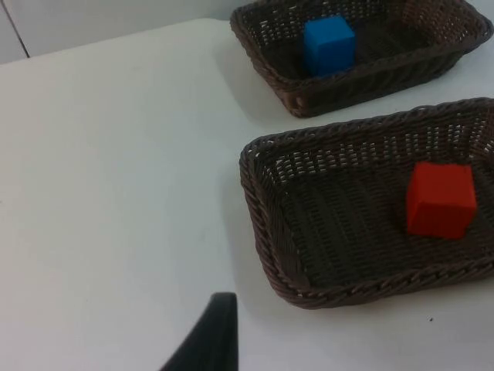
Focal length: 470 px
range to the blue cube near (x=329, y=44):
57 centimeters
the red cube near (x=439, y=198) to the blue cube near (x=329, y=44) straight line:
25 centimeters
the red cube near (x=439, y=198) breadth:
6 centimeters
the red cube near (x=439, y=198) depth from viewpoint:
42 centimeters
